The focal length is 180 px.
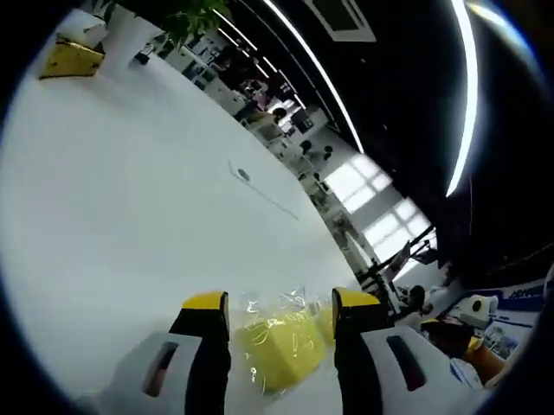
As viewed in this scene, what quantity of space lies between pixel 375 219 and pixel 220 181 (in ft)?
16.793

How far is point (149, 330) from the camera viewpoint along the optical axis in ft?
0.262

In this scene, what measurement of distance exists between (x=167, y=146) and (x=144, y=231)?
16.4cm

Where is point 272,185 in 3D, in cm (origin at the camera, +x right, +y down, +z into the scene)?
(-2.8, -7.4, 60.1)

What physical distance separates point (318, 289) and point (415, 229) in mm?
5049

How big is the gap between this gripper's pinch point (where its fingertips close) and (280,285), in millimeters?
154

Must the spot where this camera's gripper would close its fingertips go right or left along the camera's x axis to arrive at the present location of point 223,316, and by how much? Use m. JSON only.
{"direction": "left", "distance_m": 0.025}

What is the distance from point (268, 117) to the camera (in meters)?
2.540

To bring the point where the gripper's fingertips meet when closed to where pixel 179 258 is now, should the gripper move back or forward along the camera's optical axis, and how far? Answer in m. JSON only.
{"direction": "forward", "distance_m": 0.025}

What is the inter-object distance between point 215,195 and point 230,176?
105mm

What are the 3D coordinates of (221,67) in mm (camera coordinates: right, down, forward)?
(-846, -1993, 1943)

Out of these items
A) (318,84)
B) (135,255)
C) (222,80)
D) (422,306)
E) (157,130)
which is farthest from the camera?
(318,84)

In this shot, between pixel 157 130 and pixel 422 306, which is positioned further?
pixel 422 306

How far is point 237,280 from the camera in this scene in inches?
7.73

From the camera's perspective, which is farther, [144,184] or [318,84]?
[318,84]

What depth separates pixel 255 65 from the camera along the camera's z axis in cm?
200.2

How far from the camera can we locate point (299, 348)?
0.435 ft

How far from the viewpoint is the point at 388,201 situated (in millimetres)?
4612

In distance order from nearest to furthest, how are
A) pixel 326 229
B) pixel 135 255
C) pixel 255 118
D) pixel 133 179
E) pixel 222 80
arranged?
pixel 135 255 < pixel 133 179 < pixel 326 229 < pixel 222 80 < pixel 255 118

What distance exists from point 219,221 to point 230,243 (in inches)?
1.36

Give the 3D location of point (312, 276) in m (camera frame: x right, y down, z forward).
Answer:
(0.072, 0.153, 0.385)

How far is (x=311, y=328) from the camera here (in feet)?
0.569

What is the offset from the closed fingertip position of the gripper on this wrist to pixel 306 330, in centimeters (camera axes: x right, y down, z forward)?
(3.1, 8.2, 4.0)

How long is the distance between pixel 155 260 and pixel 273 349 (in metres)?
0.123

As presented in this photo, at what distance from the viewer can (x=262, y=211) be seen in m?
0.392

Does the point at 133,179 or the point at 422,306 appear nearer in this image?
the point at 133,179

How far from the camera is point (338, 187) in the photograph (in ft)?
18.050
